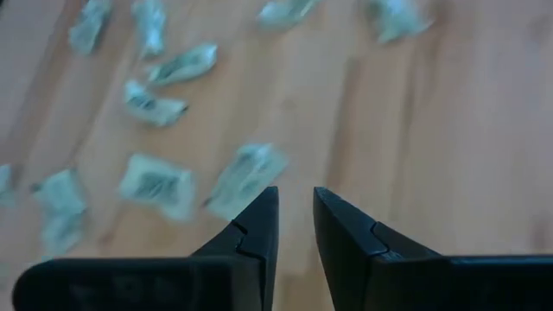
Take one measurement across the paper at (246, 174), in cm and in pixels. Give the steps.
Real span ≈ 5.8 cm
Edges: (213, 213), (272, 147)
Apparent span = √((272 - 213)² + (213 - 147)²) = 89 px
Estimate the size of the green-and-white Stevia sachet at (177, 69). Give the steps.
Real span ≈ 5.3 cm
Edges: (150, 83), (216, 52)
Apparent span = √((216 - 150)² + (83 - 52)²) = 73 px
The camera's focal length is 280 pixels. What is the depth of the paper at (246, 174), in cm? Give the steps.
Depth = focal length × real span / apparent span = 280 × 5.8 / 89 = 18.2 cm
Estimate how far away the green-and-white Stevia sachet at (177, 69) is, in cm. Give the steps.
Depth = focal length × real span / apparent span = 280 × 5.3 / 73 = 20.3 cm
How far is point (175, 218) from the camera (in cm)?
18.7
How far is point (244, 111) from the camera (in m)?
0.202
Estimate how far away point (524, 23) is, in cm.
19.6
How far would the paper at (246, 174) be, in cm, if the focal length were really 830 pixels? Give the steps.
Depth = focal length × real span / apparent span = 830 × 5.8 / 89 = 54.1 cm
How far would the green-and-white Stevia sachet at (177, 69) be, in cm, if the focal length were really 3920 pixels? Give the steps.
Depth = focal length × real span / apparent span = 3920 × 5.3 / 73 = 284.6 cm
